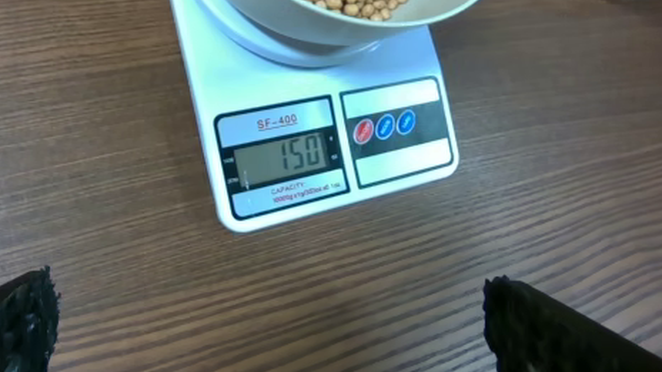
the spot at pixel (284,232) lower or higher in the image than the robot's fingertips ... Higher.
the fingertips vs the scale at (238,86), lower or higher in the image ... Lower.
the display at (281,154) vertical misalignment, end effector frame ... Down 0.046 m.
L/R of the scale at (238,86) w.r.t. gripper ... Left.
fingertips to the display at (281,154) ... 0.155 m.
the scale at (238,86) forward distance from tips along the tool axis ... 0.159 m.
